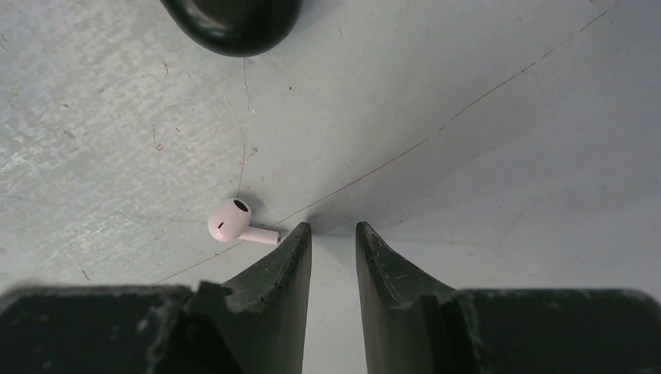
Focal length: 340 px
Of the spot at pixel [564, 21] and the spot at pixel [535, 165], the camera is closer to the spot at pixel [564, 21].
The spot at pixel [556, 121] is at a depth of 12.8 cm.
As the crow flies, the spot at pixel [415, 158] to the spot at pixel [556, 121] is 5.5 cm.
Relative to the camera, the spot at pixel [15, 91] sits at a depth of 11.7 cm.
